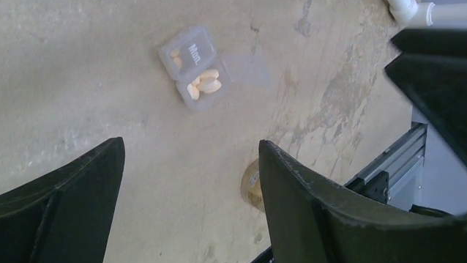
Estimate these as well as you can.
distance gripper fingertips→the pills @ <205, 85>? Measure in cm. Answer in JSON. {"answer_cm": 10.8}
